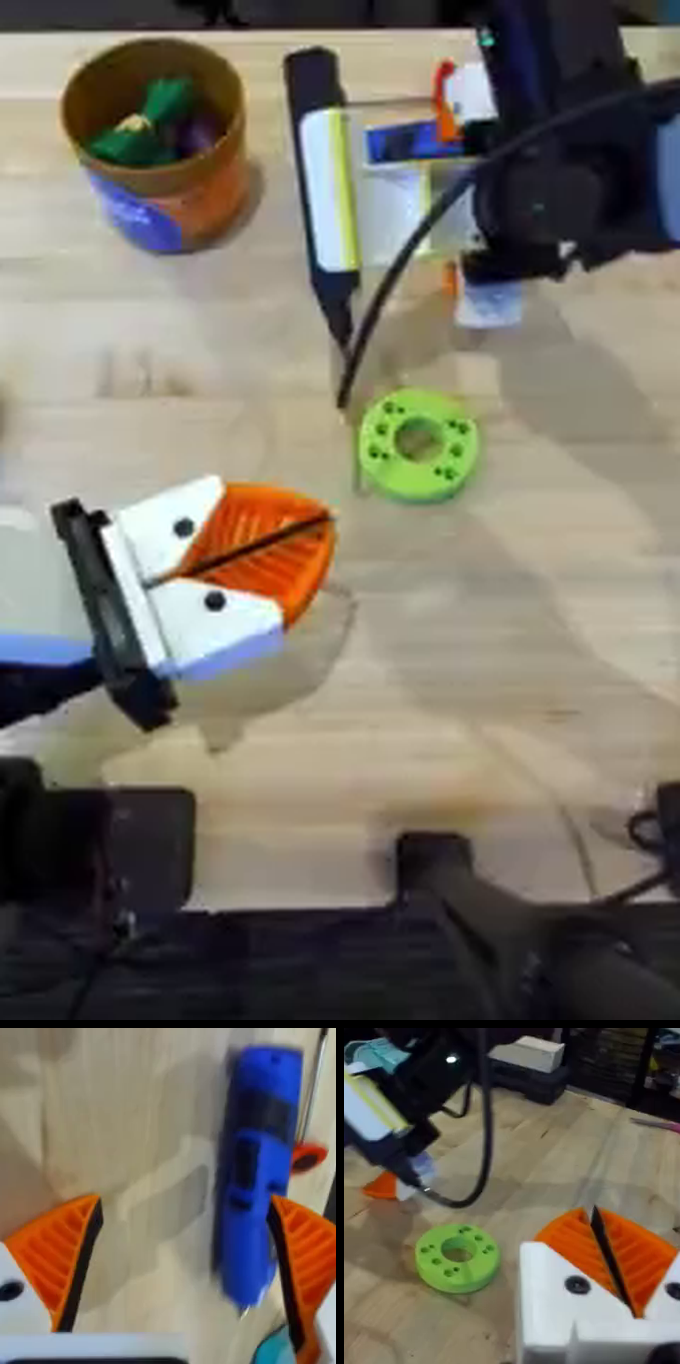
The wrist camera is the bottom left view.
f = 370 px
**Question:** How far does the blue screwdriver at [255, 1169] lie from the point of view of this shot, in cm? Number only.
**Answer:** 21

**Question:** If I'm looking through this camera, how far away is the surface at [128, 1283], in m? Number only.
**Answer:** 0.23

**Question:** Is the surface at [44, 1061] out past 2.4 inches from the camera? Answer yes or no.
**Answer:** yes

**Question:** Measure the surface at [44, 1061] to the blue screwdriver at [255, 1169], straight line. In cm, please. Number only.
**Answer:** 12

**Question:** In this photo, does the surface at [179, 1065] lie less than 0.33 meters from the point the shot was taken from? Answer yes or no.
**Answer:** yes

